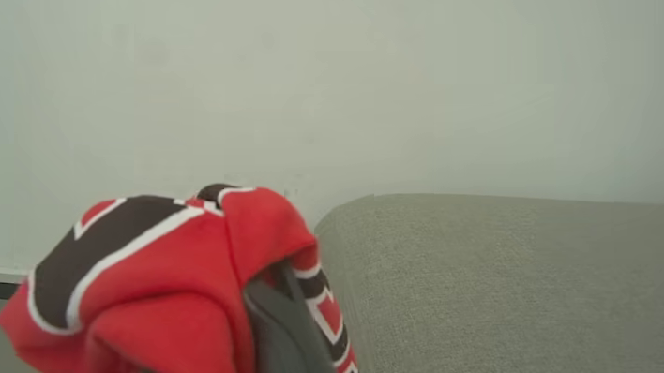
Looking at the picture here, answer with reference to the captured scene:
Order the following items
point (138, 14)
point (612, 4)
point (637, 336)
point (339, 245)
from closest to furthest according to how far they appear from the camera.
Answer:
point (637, 336) → point (339, 245) → point (138, 14) → point (612, 4)

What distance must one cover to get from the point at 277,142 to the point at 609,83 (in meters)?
0.444

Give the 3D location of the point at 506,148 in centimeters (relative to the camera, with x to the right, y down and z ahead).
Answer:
(24.2, -5.2, 68.7)

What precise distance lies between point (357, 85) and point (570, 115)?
29.2 centimetres

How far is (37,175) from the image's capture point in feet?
2.088

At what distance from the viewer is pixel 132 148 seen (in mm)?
635

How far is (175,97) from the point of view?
612 millimetres

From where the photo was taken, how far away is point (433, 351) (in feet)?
1.099

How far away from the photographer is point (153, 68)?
1.946 ft

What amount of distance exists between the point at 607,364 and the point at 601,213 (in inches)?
10.22

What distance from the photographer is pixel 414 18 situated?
0.601 m

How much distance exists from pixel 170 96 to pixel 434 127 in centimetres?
36.9

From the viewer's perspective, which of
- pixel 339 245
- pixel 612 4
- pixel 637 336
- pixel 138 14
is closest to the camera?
pixel 637 336

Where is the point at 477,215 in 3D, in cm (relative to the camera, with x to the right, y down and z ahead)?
(15.1, 3.1, 50.6)

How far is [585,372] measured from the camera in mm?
315

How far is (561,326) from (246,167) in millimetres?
447

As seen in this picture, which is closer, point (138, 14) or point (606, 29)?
point (138, 14)

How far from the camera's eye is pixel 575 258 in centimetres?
43.6

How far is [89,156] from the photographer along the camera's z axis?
24.96 inches

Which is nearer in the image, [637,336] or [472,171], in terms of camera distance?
[637,336]

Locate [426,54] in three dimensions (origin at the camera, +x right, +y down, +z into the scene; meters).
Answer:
(0.118, -0.169, 0.621)

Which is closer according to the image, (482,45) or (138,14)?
(138,14)

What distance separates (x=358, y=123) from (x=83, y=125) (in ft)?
1.295
